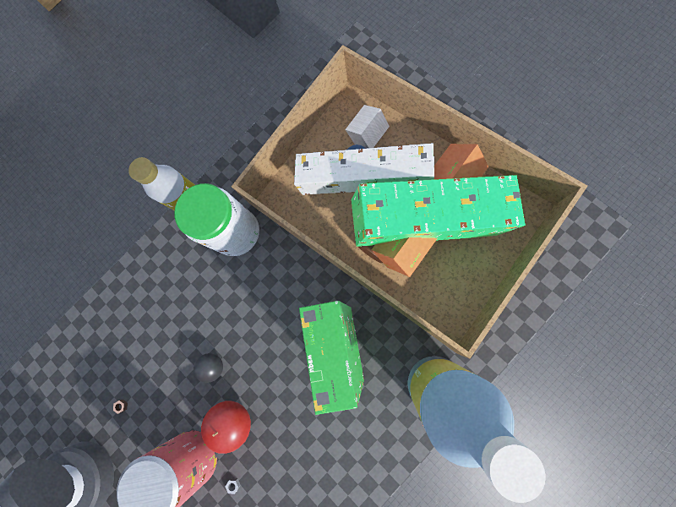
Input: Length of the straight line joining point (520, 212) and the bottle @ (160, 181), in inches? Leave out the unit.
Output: 17.8
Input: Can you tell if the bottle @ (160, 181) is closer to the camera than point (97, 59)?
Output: yep
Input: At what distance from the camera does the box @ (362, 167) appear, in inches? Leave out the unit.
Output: 18.5
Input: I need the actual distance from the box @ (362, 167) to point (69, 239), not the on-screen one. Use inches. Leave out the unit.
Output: 56.2
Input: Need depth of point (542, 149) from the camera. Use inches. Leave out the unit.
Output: 50.5
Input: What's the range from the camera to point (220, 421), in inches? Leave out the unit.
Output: 18.5
